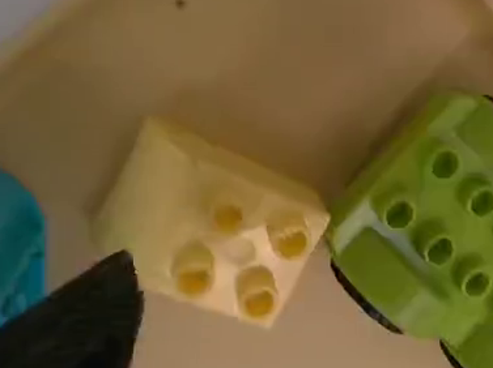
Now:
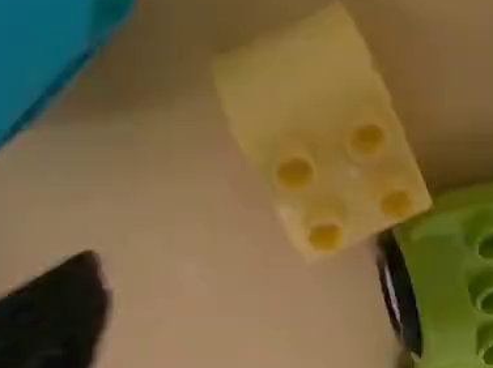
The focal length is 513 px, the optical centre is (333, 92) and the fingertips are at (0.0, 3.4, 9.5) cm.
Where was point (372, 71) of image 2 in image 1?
[196, 166]
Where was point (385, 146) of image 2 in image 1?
[247, 212]
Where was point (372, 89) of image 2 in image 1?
[205, 178]
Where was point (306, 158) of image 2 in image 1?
[187, 269]
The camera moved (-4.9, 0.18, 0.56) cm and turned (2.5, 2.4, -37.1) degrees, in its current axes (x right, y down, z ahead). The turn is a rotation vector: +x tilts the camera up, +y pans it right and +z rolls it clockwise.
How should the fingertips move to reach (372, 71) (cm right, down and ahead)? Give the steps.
Match in image 1: (196, 166)
Lens distortion: small
With the camera's turn undone = (196, 166) rotated by (-2.5, -2.4, 37.1) degrees = (149, 82)
Disparity in x = 149 − 372 = -223 px
Pixels from centre = 149 − 333 = -184 px
Depth = (focal length × move right − pixels from centre × move ahead) / disparity = (513 × (-4.9) − (-184) × 0.56) / (-223) = (-2513.7 − (-103.04)) / (-223) = -2410.66 / (-223) = 10.8 cm
Right of the camera = (x − centre x) × depth / focal length = (372 − 333) × 10.8 / 513 = 0.8 cm
Down from the camera = (y − centre y) × depth / focal length = (71 − 92) × 10.8 / 513 = -0.4 cm
From the fingertips = (right, down, depth) − fingertips = (0.8, -0.4, 10.8) − (0.0, 3.4, 9.5) = (0.8, -3.8, 1.3) cm
Is that point where the fingertips would close? no
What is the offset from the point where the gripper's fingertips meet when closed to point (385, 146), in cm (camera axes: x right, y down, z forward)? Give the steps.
Match in image 1: (247, 212)
Lens distortion: small
With the camera's turn undone = (247, 212) rotated by (-2.5, -2.4, 37.1) degrees = (162, 151)
Disparity in x = 162 − 385 = -223 px
Pixels from centre = 162 − 333 = -171 px
Depth = (focal length × move right − pixels from centre × move ahead) / disparity = (513 × (-4.9) − (-171) × 0.56) / (-223) = (-2513.7 − (-95.76)) / (-223) = -2417.94 / (-223) = 10.8 cm
Right of the camera = (x − centre x) × depth / focal length = (385 − 333) × 10.8 / 513 = 1.1 cm
Down from the camera = (y − centre y) × depth / focal length = (146 − 92) × 10.8 / 513 = 1.1 cm
From the fingertips = (right, down, depth) − fingertips = (1.1, 1.1, 10.8) − (0.0, 3.4, 9.5) = (1.1, -2.3, 1.3) cm
Is that point where the fingertips would close? no
